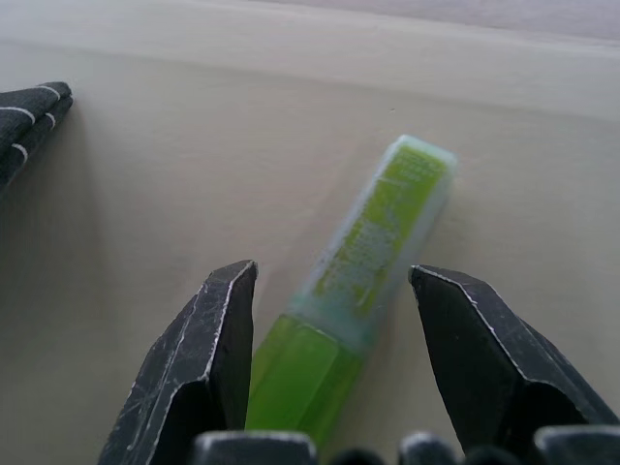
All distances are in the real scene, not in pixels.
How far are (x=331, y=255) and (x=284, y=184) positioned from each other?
0.036 meters

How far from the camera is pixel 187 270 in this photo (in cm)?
11.7

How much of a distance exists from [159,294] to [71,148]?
7.0 centimetres

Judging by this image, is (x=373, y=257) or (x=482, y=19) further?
(x=482, y=19)

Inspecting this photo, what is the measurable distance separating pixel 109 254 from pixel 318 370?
0.074 m

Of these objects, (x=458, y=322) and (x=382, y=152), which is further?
(x=382, y=152)

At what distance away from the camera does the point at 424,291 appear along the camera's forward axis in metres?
0.089

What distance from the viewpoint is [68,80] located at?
15.2 centimetres

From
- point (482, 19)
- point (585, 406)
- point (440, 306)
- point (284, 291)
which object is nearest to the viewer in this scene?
point (585, 406)

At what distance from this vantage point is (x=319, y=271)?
106 millimetres

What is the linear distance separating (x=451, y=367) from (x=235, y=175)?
90 mm

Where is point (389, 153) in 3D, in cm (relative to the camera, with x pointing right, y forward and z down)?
(2.6, 12.0, -2.5)

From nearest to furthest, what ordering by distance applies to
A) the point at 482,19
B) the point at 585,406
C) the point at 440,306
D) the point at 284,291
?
the point at 585,406, the point at 440,306, the point at 284,291, the point at 482,19

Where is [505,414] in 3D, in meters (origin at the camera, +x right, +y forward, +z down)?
(0.032, 0.061, 0.029)

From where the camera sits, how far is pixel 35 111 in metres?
0.125

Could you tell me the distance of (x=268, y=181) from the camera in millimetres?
131

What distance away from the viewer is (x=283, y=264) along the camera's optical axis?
119 millimetres

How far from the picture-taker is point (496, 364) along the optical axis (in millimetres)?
62

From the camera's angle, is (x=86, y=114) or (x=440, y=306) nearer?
(x=440, y=306)

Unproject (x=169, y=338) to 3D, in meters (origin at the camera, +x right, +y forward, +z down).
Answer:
(-0.023, 0.064, 0.018)

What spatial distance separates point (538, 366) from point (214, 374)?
5.0cm

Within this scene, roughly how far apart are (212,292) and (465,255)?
0.084m

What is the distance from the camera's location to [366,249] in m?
0.106
